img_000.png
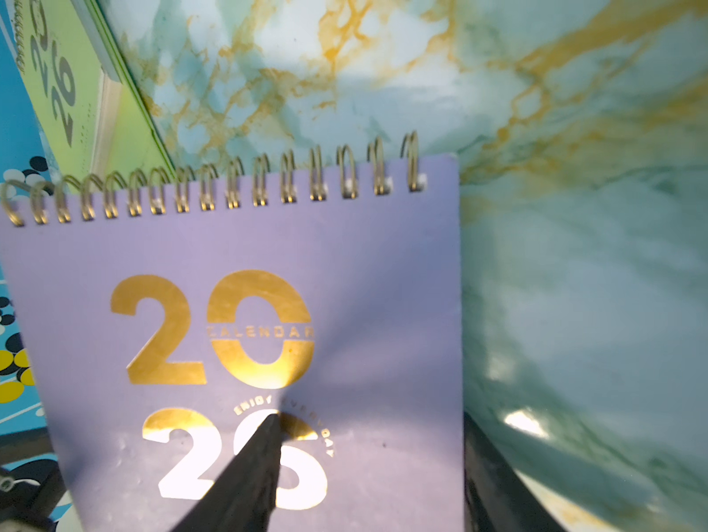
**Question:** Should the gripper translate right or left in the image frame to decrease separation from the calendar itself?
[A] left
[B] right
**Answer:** A

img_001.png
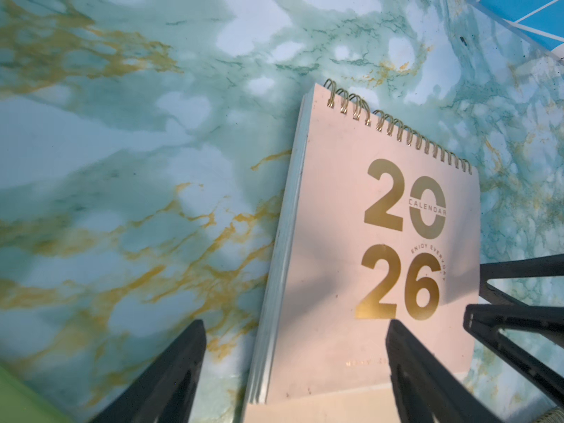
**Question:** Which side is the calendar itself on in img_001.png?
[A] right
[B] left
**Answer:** A

